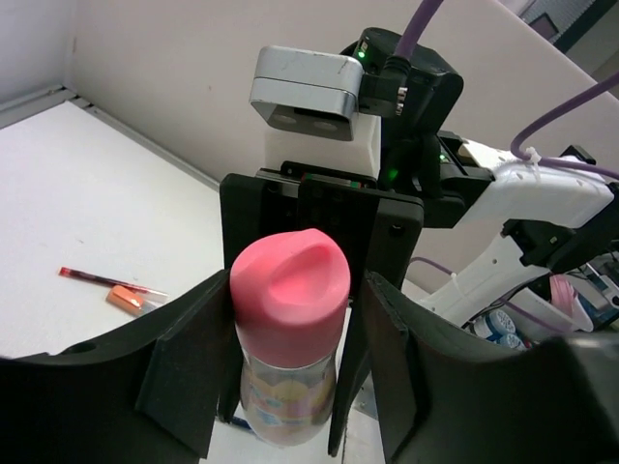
depth from camera for the red pen at (102,280)
Give it in cm. Round it. Just the number.
52
What depth does the camera see the pink cap at (290,290) at? Give it in cm. Round it. Just the number.
12
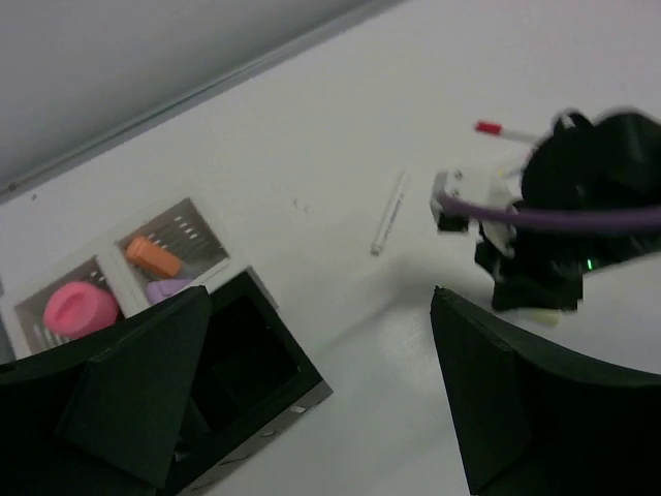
depth from camera for the white pen at (388,213)
Give it in cm. Round it. Just the number.
48
What depth does the camera see the table at (310,135) at? Give it in cm. Round it. Just the number.
53
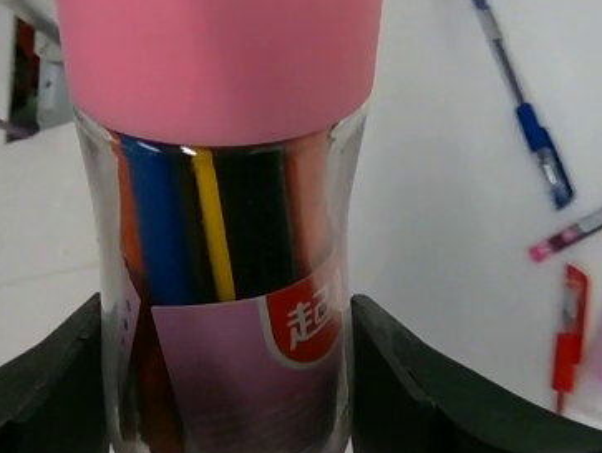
depth from camera for the point at (307,384)
Give it in cm. Round it. Just the number.
11
What depth does the camera see the point at (315,400) at? Give it in cm. Round it. Just the number.
11
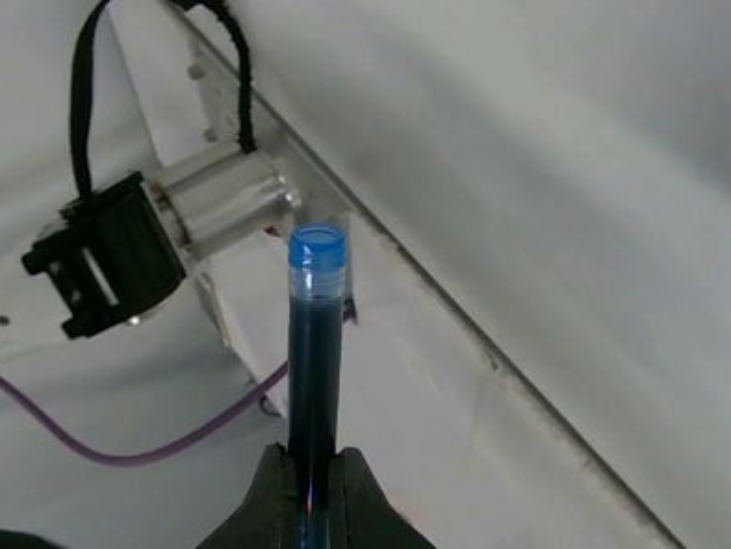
depth from camera for the point at (331,295)
Give it in cm. Round it. Just the number.
12
What depth does the camera see the blue pen at (314,362) at? Give it in cm. Round it. Just the number.
13
